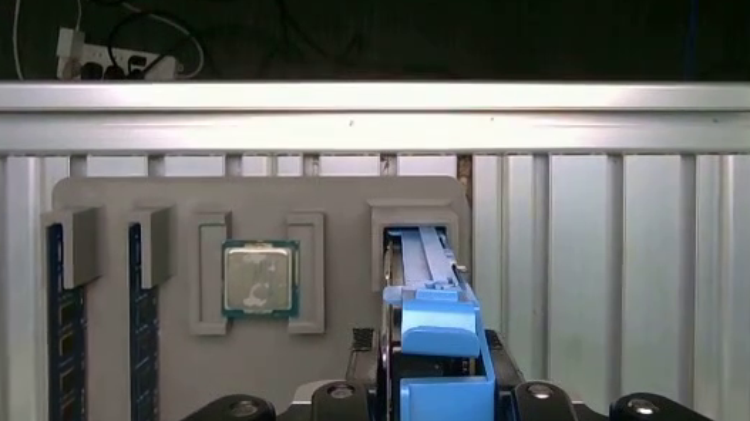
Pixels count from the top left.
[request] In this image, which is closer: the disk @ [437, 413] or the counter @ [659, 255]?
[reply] The disk.
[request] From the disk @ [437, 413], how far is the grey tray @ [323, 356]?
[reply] 0.182 meters.
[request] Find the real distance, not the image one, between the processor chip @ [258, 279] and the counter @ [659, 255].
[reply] 0.209 meters.
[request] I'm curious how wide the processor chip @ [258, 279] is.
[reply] 0.036 meters.
